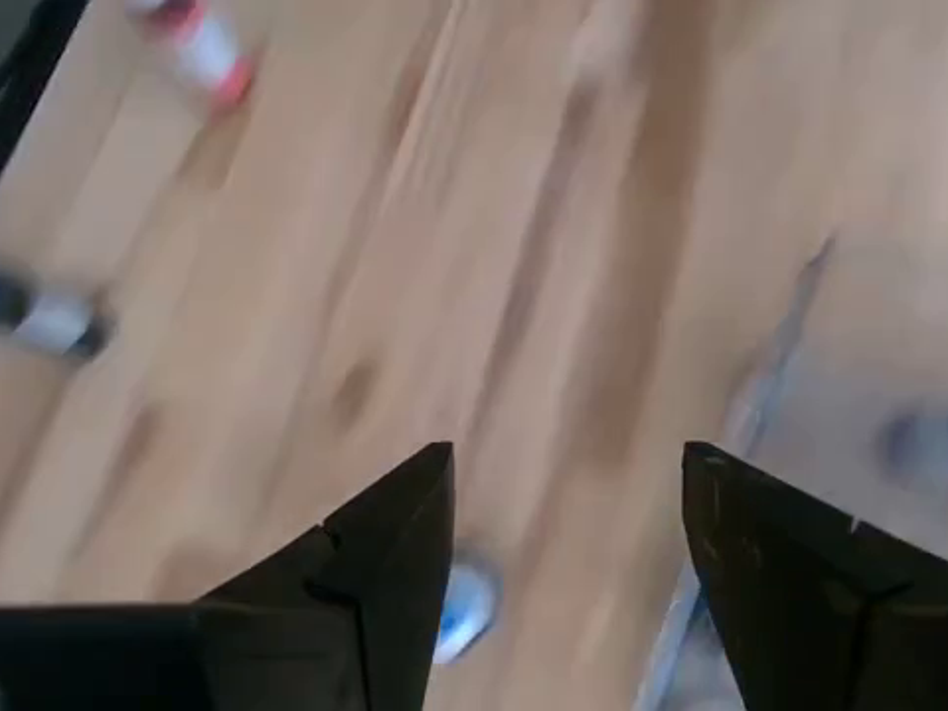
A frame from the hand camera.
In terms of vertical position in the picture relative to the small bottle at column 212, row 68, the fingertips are further down.
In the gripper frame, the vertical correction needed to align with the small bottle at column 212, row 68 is 8.2cm up.
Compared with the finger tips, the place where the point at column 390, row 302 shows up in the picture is higher.
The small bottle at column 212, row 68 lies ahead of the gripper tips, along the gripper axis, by 29.6cm.
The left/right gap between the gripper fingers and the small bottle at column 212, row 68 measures 18.1cm to the left.
